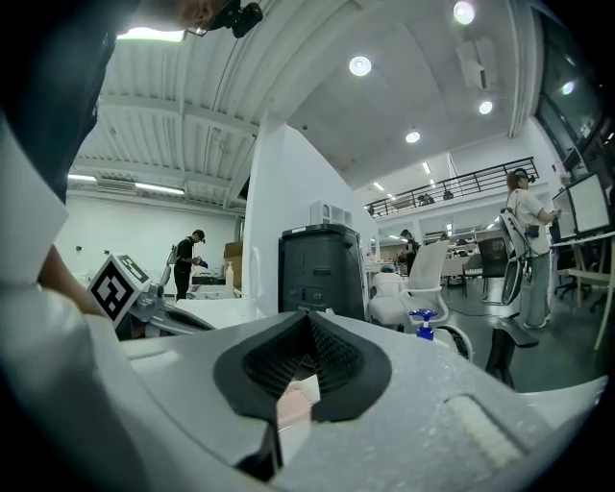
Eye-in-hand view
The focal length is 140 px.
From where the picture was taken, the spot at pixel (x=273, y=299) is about 1.0 meters away.
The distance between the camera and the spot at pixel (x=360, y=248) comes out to 1.2 meters.
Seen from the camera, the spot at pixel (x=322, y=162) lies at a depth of 3.0 meters.
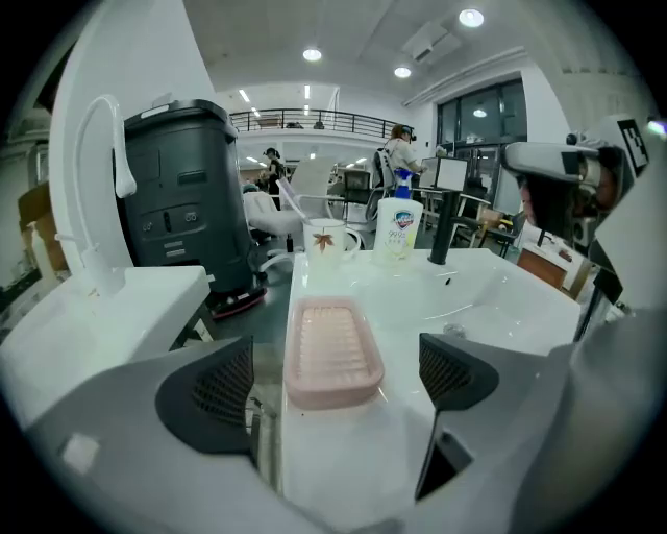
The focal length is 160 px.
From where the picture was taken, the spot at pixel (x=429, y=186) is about 1.9 meters away.
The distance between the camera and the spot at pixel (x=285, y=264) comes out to 1.2 meters.
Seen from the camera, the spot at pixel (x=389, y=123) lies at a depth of 4.5 meters.
